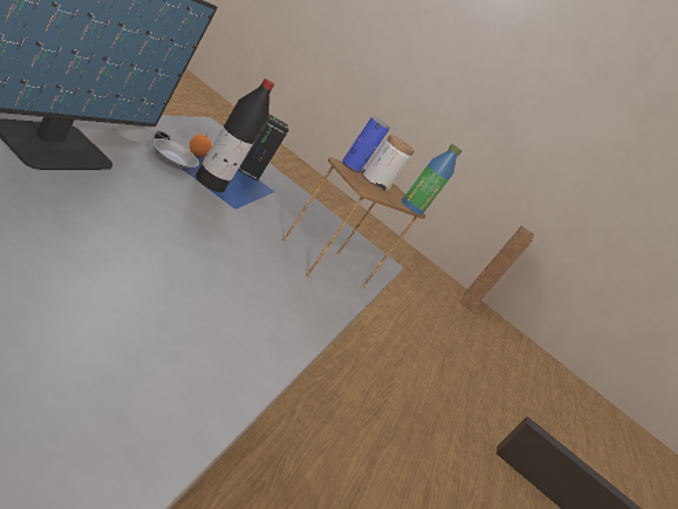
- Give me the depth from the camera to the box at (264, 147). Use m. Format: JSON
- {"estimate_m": 1.62}
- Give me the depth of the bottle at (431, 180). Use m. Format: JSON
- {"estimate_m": 1.33}
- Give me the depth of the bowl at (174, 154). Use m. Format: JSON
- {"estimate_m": 1.45}
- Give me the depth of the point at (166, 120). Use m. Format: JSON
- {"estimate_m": 1.64}
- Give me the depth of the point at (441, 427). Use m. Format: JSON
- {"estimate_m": 2.50}
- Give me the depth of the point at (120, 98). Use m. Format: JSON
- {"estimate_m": 1.17}
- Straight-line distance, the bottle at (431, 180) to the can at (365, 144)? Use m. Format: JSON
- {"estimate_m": 0.18}
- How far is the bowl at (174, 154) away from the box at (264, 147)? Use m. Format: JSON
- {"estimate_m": 0.28}
